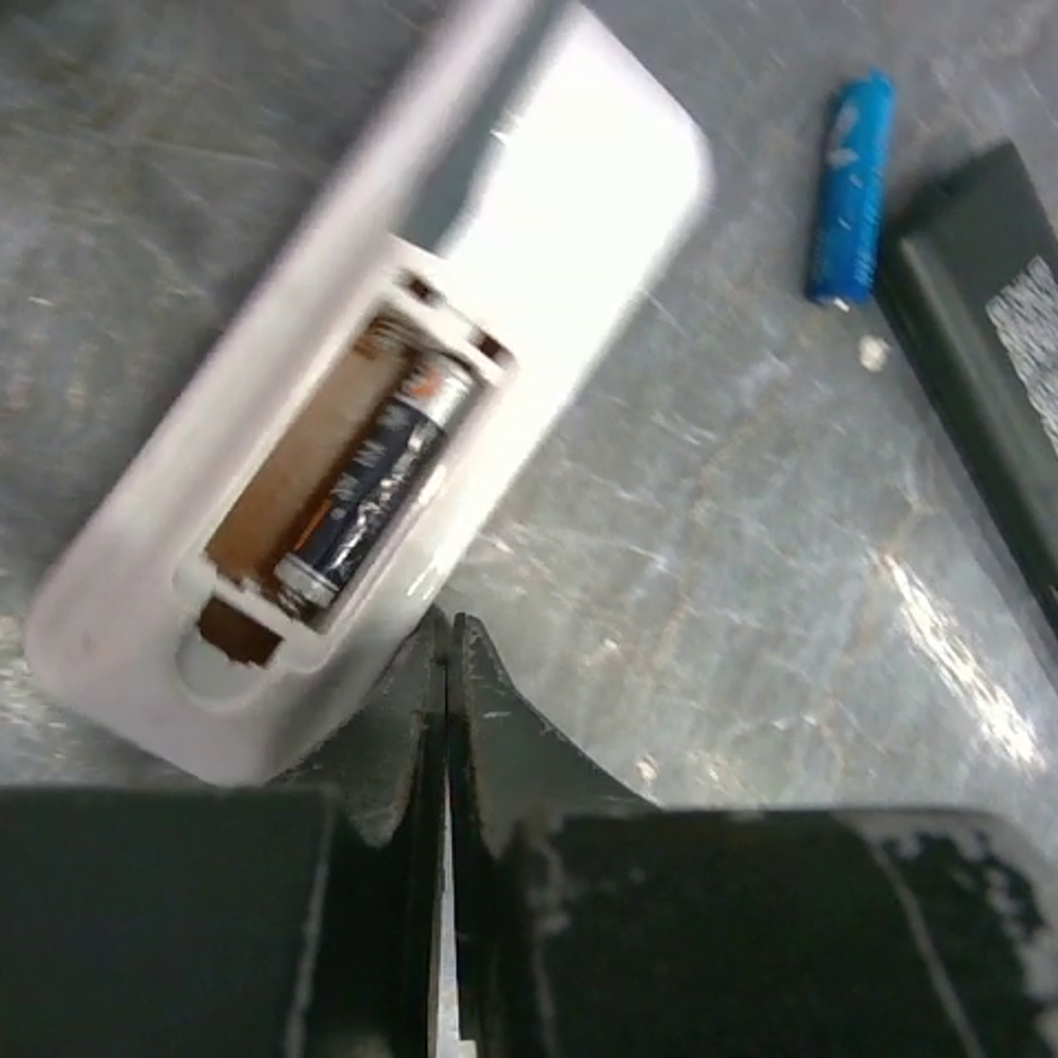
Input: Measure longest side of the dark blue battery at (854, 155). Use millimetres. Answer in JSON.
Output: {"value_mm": 43}
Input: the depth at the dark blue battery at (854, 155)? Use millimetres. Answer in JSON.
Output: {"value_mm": 164}
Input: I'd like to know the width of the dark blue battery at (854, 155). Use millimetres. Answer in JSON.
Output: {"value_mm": 11}
